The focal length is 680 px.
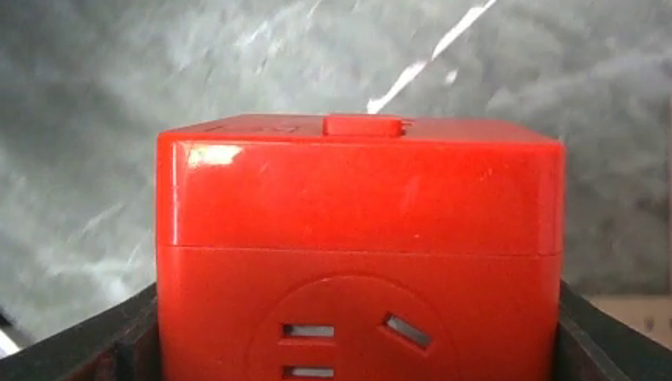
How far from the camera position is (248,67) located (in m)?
0.211

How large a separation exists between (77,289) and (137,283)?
0.089 feet

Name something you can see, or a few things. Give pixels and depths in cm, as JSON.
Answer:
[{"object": "red cube socket", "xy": [360, 214], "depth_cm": 9.3}]

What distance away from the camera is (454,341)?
0.310 ft

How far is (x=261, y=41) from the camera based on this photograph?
207 millimetres

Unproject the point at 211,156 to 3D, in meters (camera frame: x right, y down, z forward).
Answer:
(-0.017, -0.005, 0.094)

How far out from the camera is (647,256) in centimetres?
19.3

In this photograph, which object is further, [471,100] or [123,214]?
[123,214]

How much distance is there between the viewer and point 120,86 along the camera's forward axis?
22.7 centimetres

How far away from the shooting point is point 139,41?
0.721 ft

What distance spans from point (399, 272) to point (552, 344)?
0.025 m

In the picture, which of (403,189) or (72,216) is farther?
(72,216)

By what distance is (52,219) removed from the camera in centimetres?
25.4

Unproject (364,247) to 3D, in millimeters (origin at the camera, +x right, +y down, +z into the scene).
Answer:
(4, 8, 93)

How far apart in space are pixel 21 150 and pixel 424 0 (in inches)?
6.03

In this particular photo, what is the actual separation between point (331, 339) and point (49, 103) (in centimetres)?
17.8

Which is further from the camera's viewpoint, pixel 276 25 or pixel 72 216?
pixel 72 216

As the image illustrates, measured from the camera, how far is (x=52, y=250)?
259 mm
